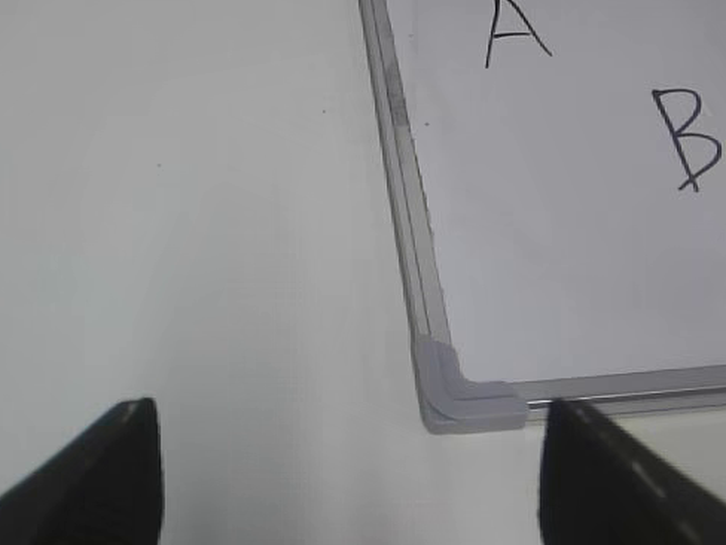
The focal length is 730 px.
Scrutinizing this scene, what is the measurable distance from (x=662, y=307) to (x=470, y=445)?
0.429 feet

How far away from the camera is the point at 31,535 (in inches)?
3.07

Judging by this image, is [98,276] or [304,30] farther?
[304,30]

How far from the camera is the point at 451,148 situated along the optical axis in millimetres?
473

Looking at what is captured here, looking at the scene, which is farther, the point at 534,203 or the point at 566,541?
the point at 534,203

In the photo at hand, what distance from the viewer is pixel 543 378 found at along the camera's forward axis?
37.8 centimetres

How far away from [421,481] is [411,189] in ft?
0.592

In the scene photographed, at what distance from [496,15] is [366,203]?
0.659ft

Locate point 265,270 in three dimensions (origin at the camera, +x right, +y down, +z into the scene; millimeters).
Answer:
(-57, -1, 427)

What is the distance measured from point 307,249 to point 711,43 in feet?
1.054

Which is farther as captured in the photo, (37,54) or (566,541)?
(37,54)

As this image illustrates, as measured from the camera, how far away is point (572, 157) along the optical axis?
465mm

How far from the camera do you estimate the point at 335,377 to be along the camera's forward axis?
386mm

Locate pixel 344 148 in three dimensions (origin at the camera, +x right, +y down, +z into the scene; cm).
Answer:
(-1.2, -8.2, 48.2)

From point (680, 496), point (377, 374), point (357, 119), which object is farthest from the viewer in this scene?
point (357, 119)

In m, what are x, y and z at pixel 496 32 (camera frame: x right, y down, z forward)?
(0.097, -0.175, 0.539)

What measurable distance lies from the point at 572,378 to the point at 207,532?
7.60 inches

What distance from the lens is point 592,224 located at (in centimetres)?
43.4

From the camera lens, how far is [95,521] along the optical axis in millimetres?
92

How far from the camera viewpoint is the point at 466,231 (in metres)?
0.434

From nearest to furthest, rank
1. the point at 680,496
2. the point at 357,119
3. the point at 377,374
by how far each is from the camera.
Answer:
the point at 680,496 → the point at 377,374 → the point at 357,119

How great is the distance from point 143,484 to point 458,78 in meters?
0.446

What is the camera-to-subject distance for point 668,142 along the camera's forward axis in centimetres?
46.9
